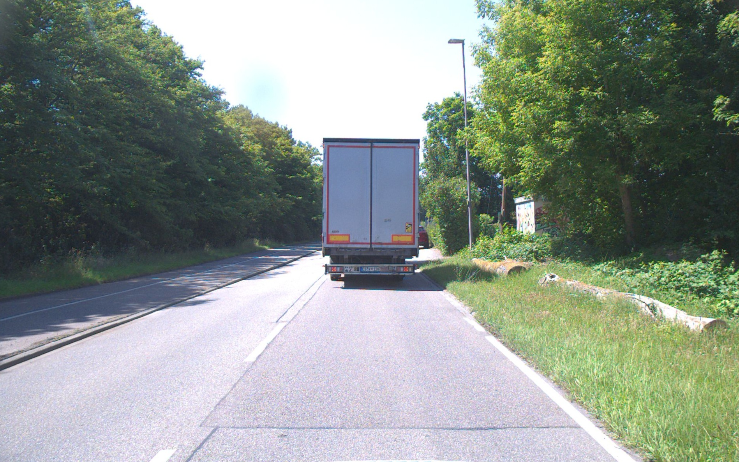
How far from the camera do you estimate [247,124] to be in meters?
58.7

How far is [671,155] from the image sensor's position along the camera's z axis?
16161 mm

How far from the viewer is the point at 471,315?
36.2 ft

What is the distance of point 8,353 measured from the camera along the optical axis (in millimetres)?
8967

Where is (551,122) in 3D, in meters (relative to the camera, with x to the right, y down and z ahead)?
(4.76, -2.70, 16.42)

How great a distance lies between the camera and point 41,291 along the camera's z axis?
1771 centimetres

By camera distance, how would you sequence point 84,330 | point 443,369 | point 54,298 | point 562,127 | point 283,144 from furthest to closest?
point 283,144 > point 54,298 > point 562,127 > point 84,330 > point 443,369

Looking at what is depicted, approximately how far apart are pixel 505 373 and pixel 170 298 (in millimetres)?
11505

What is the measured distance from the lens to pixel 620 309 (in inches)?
375

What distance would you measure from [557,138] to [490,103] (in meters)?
2.50

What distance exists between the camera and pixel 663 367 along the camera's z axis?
5.86 metres

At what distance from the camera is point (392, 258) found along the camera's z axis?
57.5ft

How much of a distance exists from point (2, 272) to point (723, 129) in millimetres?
24010

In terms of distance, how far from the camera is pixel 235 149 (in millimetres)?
45133

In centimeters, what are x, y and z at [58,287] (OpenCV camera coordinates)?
(-917, 159, 1867)

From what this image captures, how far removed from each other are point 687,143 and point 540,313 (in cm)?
932

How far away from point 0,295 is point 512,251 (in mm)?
14068

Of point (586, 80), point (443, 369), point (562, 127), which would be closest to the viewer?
point (443, 369)

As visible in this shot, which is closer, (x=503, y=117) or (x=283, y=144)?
(x=503, y=117)

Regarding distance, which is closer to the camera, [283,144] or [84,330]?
[84,330]

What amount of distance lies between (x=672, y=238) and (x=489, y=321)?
10.3 meters

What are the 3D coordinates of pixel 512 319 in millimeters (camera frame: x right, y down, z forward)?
(2073, 1226, 9096)

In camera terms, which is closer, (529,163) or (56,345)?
(56,345)
